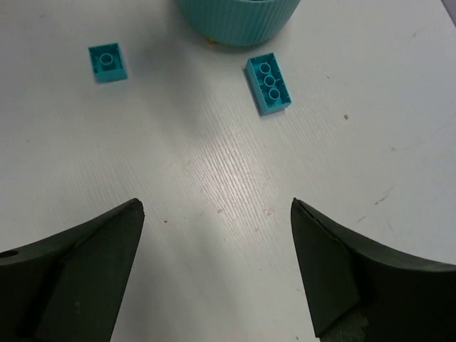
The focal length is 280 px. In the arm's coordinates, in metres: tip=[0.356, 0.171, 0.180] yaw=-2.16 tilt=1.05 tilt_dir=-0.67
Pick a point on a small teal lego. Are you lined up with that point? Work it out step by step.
Small teal lego: at (108, 62)
Where the gripper would land if it went straight down: (200, 213)
Error right in the image ~ -0.107 m
Error up in the image ~ 0.165 m
Image right, in the arm's axes = (cos(yaw), sin(yaw)) = (cos(-2.16), sin(-2.16)) = (-0.556, -0.831)
Image up, in the arm's axes = (-sin(yaw), cos(yaw)) = (0.831, -0.556)
Move = error right * image right + error up * image up = -0.107 * (-0.556, -0.831) + 0.165 * (0.831, -0.556) = (0.197, -0.003) m
Target = tip + move = (0.356, 0.171) + (0.197, -0.003) = (0.553, 0.168) m
Distance to move = sqrt(0.197**2 + (-0.003)**2) = 0.197 m
Lined up (within 0.02 m)? 0.197 >= 0.02, so no
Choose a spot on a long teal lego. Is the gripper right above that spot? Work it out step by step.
Long teal lego: at (268, 85)
Where the gripper would land if it went straight down: (200, 213)
Error right in the image ~ 0.076 m
Error up in the image ~ 0.151 m
Image right, in the arm's axes = (cos(yaw), sin(yaw)) = (cos(-2.16), sin(-2.16)) = (-0.556, -0.831)
Image up, in the arm's axes = (-sin(yaw), cos(yaw)) = (0.831, -0.556)
Move = error right * image right + error up * image up = 0.076 * (-0.556, -0.831) + 0.151 * (0.831, -0.556) = (0.083, -0.147) m
Target = tip + move = (0.356, 0.171) + (0.083, -0.147) = (0.439, 0.024) m
Distance to move = sqrt(0.083**2 + (-0.147)**2) = 0.169 m
Lined up (within 0.02 m)? 0.169 >= 0.02, so no
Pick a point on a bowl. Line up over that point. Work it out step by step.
Bowl: at (239, 18)
Where the gripper would land if it went straight down: (200, 213)
Error right in the image ~ 0.029 m
Error up in the image ~ 0.184 m
Image right, in the arm's axes = (cos(yaw), sin(yaw)) = (cos(-2.16), sin(-2.16)) = (-0.556, -0.831)
Image up, in the arm's axes = (-sin(yaw), cos(yaw)) = (0.831, -0.556)
Move = error right * image right + error up * image up = 0.029 * (-0.556, -0.831) + 0.184 * (0.831, -0.556) = (0.137, -0.126) m
Target = tip + move = (0.356, 0.171) + (0.137, -0.126) = (0.493, 0.045) m
Distance to move = sqrt(0.137**2 + (-0.126)**2) = 0.186 m
Already lined up (within 0.02 m)? 0.186 >= 0.02, so no
